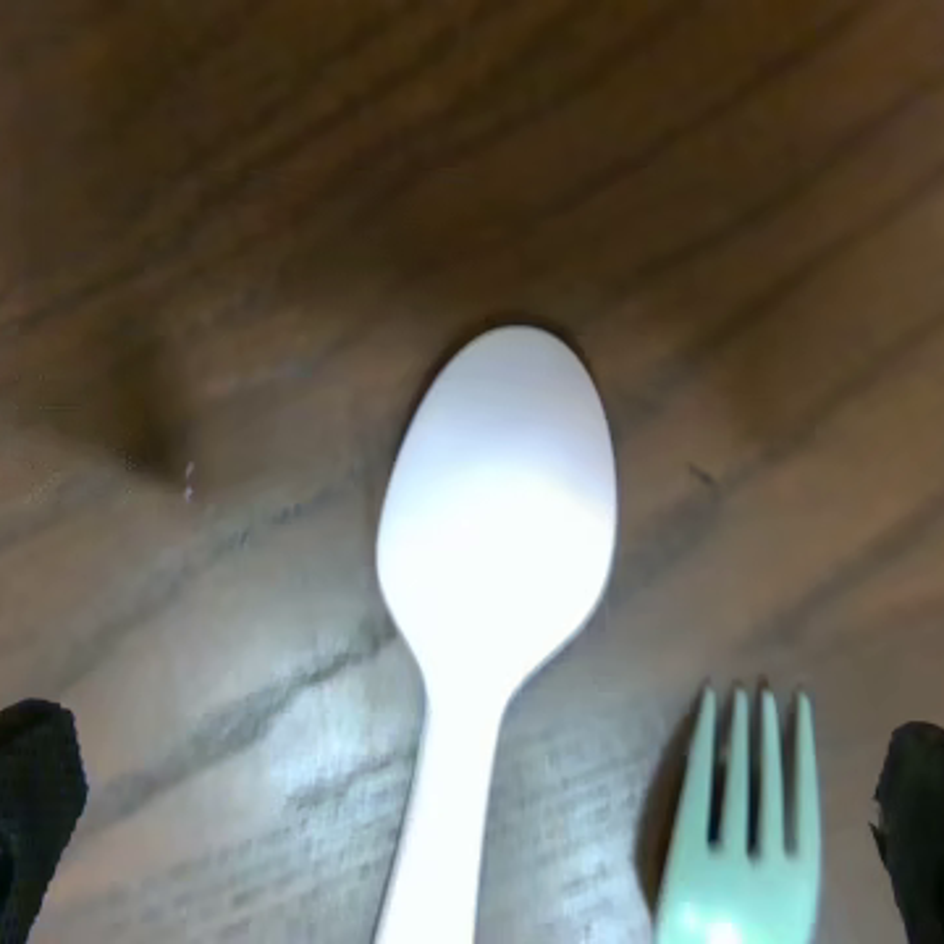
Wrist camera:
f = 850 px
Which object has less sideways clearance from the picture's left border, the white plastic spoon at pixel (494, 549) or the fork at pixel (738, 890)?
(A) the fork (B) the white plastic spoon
B
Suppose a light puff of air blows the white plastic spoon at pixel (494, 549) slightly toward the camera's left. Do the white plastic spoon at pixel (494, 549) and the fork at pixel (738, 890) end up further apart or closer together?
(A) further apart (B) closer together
A
